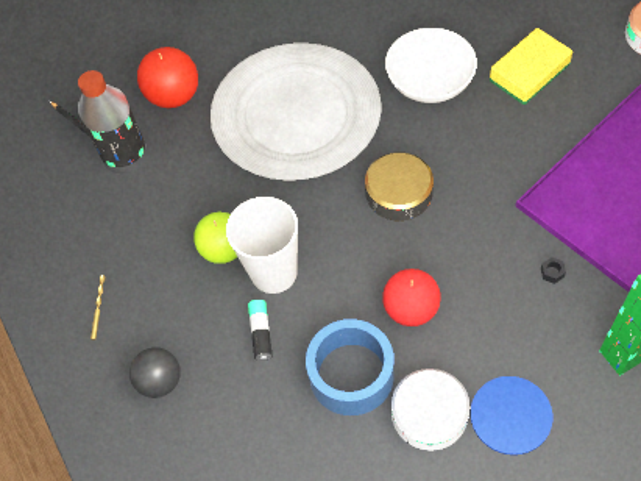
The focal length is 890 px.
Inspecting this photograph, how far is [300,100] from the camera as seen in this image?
1213 mm

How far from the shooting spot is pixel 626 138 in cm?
114.4

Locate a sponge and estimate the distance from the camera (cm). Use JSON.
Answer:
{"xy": [531, 66], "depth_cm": 118.2}

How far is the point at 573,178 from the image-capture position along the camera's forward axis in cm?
111.9

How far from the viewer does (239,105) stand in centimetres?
121.1

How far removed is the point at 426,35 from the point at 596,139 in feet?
0.883

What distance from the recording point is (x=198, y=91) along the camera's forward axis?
4.066 feet

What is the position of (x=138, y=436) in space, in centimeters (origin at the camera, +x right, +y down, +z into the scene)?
(-20.5, 22.0, 99.6)

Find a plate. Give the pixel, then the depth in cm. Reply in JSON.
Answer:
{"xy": [295, 111], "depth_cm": 120.4}

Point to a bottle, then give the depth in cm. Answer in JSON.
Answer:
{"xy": [111, 124], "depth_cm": 109.3}

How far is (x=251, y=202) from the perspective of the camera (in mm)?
1014

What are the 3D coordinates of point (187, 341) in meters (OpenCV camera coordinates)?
(-0.157, 0.119, 1.051)

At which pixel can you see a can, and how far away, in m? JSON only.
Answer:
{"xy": [398, 186], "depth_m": 1.095}

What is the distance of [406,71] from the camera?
1.221 m

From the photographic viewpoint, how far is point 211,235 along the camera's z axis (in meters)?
1.056
